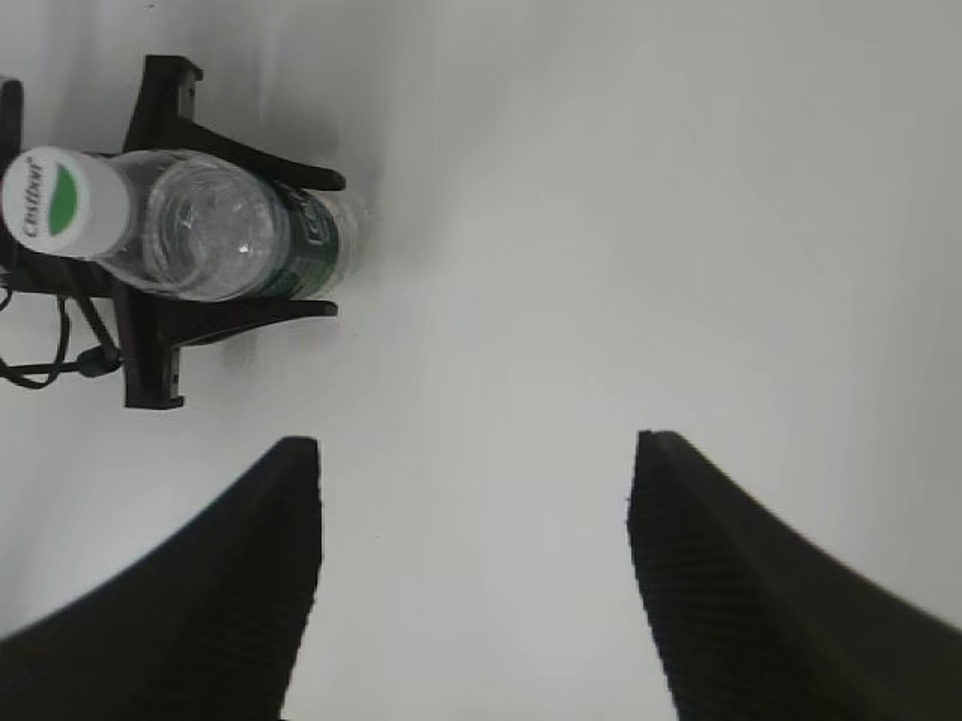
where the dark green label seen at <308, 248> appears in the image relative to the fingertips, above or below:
Above
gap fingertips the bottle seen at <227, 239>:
16.0 cm
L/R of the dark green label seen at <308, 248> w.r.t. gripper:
Left
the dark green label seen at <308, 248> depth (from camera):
28.9 cm
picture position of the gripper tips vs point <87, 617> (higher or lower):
Higher
